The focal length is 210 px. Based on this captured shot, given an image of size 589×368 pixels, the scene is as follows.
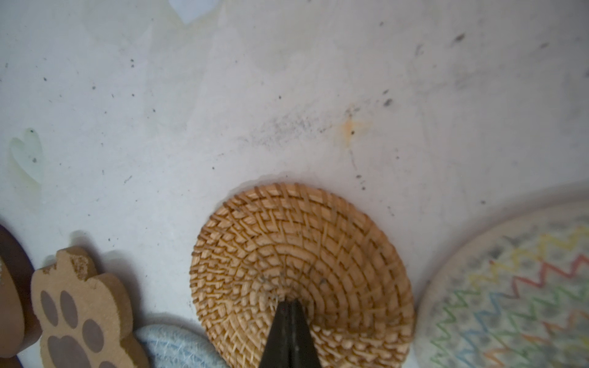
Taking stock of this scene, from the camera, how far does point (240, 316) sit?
0.341 feet

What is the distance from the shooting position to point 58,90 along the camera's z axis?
0.399 ft

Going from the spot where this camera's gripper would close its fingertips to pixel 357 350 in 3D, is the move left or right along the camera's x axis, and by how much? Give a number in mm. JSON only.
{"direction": "right", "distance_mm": 29}

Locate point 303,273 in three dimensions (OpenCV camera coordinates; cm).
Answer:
(0.6, 3.3, 9.0)

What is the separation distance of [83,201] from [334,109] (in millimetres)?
160

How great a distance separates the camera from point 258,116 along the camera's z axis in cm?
9.1

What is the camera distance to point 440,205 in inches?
3.03

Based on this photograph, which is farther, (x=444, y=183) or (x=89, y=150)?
(x=89, y=150)

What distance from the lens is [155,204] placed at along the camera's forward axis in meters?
0.114

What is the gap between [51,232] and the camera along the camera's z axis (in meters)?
0.145

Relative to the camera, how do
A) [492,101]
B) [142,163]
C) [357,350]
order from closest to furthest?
[492,101] → [357,350] → [142,163]

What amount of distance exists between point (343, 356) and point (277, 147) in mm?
92

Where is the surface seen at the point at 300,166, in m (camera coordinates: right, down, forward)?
(0.005, -0.010, 0.089)

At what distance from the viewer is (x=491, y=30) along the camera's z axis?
6.6 cm

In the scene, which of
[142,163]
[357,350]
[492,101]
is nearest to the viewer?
[492,101]

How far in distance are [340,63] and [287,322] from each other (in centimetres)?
9.4

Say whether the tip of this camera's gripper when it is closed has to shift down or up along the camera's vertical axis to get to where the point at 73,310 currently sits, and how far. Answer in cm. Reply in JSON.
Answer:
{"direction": "down", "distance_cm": 2.5}

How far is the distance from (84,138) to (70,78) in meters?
0.031

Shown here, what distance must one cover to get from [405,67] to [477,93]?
0.97 inches

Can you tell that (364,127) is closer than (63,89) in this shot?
Yes

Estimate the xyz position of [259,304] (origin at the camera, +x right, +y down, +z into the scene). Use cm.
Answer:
(-1.4, 5.0, 9.9)

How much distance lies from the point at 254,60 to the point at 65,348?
9.04 inches

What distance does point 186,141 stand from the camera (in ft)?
0.337

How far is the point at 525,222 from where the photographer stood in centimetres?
7.0

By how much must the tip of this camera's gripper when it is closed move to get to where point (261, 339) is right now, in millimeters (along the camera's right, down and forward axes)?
(-14, 18, 8)

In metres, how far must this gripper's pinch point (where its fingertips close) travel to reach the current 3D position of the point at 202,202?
0.065

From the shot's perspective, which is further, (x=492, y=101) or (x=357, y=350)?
(x=357, y=350)
